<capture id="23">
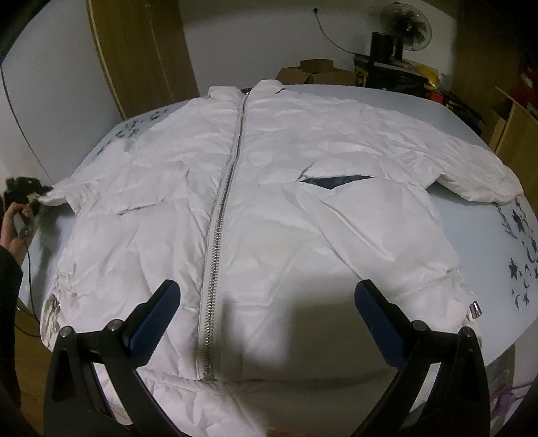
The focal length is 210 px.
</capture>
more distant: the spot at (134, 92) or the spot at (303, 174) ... the spot at (134, 92)
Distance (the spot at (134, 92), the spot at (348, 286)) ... 125 centimetres
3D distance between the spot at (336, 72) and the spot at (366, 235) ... 145 centimetres
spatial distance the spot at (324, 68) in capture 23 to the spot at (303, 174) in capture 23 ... 155 centimetres
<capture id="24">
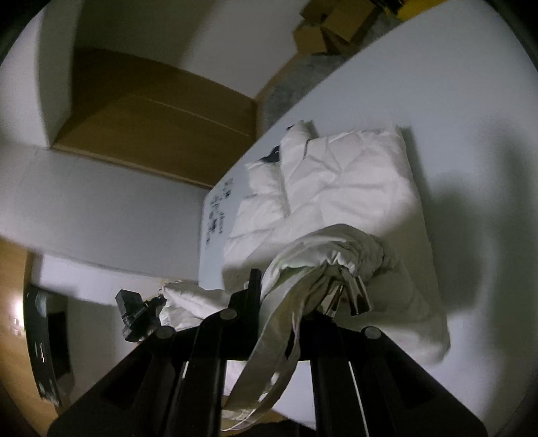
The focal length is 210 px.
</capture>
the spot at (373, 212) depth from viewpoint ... 24 centimetres
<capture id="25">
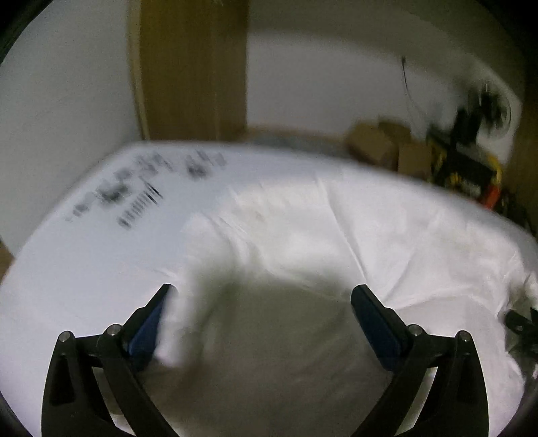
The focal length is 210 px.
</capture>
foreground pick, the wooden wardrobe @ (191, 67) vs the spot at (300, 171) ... the spot at (300, 171)
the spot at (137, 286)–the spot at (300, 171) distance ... 28 centimetres
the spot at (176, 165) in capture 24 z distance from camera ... 102 centimetres
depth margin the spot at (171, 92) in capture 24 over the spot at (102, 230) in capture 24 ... 45 centimetres
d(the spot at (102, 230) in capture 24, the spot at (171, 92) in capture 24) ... 107 centimetres
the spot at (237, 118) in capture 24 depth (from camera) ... 146 centimetres
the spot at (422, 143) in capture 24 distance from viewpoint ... 20 centimetres
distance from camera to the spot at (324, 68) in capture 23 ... 122 centimetres
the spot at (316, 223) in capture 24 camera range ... 31 centimetres
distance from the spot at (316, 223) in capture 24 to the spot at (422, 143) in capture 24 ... 20 centimetres
